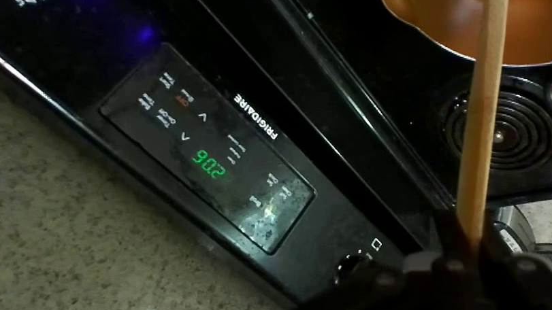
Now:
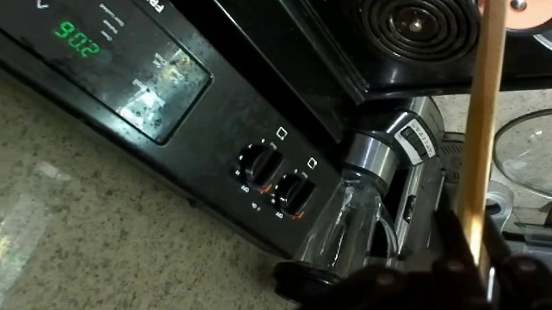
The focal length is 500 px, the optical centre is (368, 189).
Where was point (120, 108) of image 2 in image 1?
[239, 222]
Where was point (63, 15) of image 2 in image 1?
[200, 145]
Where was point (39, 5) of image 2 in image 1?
[183, 137]
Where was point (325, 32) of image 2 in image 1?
[412, 153]
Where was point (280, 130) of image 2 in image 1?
[375, 241]
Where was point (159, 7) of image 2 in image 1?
[274, 135]
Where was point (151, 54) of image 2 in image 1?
[265, 174]
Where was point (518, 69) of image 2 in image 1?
out of view
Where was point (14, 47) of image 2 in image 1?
[162, 172]
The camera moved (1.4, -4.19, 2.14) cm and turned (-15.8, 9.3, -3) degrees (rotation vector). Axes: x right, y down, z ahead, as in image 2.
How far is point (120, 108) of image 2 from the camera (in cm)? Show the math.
Same point in image 1: (239, 222)
Lens distortion: small
Without the rotation = (239, 222) rotated by (15.8, -9.3, 3) degrees = (145, 70)
Disparity in y = 70 − 108 = -38 px
Pixels from centre = 70 − 189 = -119 px
Depth = (focal length × move down − pixels from centre × move ahead) ÷ disparity = (500 × (-4.19) − (-119) × 2.14) ÷ (-38) = (-2095 − (-254.66)) ÷ (-38) = -1840.34 ÷ (-38) = 48.4 cm
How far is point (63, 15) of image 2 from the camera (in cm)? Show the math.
Same point in image 1: (200, 145)
Lens distortion: small
Without the rotation = (200, 145) rotated by (15.8, -9.3, 3) degrees = (94, -23)
Disparity in y = -23 − 15 = -38 px
Pixels from centre = -23 − 189 = -212 px
Depth = (focal length × move down − pixels from centre × move ahead) ÷ disparity = (500 × (-4.19) − (-212) × 2.14) ÷ (-38) = (-2095 − (-453.68)) ÷ (-38) = -1641.32 ÷ (-38) = 43.2 cm
